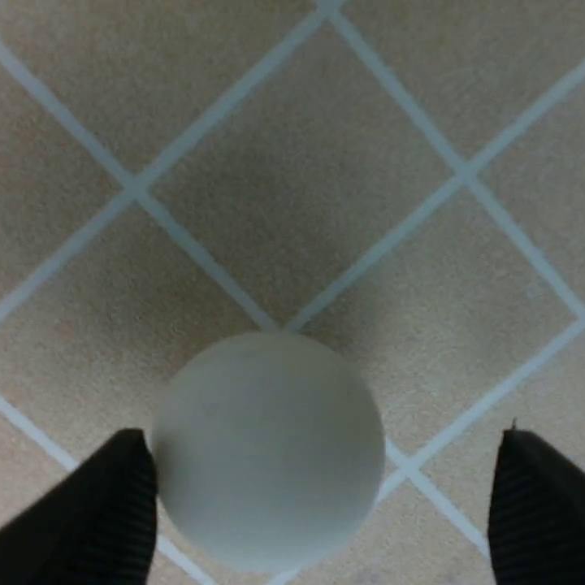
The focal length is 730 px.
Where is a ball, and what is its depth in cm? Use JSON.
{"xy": [266, 435], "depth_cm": 10.9}
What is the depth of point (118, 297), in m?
0.135
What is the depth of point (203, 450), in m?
0.110
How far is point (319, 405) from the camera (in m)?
0.112
